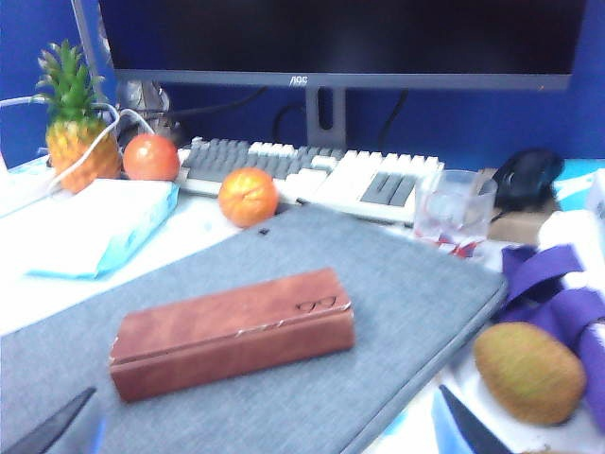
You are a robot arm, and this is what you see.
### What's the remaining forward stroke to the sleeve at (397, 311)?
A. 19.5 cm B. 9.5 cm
A

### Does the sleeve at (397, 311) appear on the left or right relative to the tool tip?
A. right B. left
A

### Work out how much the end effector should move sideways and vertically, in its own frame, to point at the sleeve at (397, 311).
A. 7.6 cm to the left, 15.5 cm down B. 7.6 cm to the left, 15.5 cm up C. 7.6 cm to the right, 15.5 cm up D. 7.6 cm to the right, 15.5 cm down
D

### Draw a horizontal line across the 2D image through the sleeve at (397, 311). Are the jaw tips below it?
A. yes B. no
A

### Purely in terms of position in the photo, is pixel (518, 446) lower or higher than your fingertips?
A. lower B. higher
A

